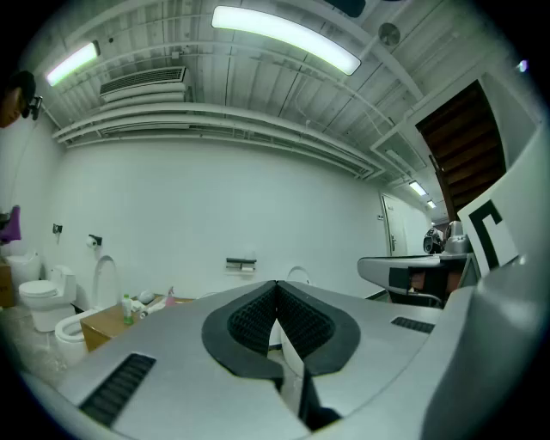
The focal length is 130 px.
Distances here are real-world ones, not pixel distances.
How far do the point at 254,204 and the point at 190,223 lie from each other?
0.759 metres

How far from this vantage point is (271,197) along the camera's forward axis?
162.1 cm

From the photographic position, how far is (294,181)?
1.802 metres

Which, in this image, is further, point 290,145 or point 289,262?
point 290,145

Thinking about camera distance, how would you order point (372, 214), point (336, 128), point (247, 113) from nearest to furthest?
point (247, 113) → point (336, 128) → point (372, 214)

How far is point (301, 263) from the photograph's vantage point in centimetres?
153.2

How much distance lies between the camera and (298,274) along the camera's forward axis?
4.814 ft

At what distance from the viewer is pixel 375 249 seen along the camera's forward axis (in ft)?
6.831

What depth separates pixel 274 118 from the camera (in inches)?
51.24

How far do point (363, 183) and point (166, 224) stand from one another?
11.234 feet

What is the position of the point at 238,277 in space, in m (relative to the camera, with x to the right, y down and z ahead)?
(-0.386, 0.616, 1.283)

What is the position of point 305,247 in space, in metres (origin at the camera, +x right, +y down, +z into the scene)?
(0.389, 0.366, 1.603)

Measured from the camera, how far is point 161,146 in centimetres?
131.0

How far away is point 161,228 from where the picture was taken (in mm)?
1139

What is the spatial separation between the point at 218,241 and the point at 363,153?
8.036 ft

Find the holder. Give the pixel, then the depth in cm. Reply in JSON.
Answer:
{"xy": [241, 264], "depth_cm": 126.3}

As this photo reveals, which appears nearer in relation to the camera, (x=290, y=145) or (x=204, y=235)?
(x=204, y=235)

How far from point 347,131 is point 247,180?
1.833m
